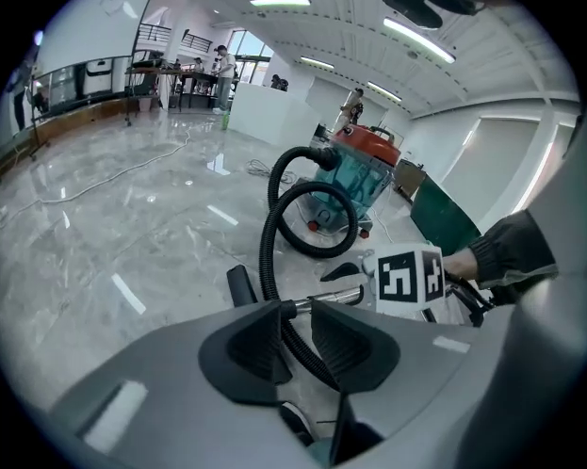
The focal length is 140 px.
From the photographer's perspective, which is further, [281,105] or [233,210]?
[281,105]

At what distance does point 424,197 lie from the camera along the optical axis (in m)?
1.451

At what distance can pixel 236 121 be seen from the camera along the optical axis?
1.357m

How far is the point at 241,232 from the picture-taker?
0.444m

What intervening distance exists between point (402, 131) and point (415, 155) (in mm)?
2474

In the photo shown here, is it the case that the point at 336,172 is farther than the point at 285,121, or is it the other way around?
the point at 285,121

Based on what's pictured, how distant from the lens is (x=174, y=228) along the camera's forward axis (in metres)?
0.355

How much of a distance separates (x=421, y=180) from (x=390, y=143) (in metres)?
3.288

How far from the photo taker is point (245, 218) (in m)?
0.495

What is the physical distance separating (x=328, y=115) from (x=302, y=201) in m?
6.876

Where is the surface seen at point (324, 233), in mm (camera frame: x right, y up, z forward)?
(132, 6, 594)

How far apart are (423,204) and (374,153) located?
1.752 m

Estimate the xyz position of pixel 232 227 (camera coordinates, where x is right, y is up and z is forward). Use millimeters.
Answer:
(-199, 23, 443)

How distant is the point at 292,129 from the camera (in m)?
1.521

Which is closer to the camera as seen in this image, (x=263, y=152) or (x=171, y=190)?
(x=171, y=190)

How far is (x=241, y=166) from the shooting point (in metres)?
0.783

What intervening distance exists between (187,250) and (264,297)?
237mm

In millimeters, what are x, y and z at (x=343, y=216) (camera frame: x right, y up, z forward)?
(203, 75, 557)

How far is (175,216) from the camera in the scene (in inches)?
15.08

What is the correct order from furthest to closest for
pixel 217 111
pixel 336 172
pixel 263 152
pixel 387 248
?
pixel 217 111 → pixel 263 152 → pixel 336 172 → pixel 387 248

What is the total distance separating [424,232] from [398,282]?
6.180ft

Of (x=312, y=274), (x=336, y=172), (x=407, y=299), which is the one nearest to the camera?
(x=407, y=299)

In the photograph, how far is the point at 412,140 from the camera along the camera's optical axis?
3.610 metres
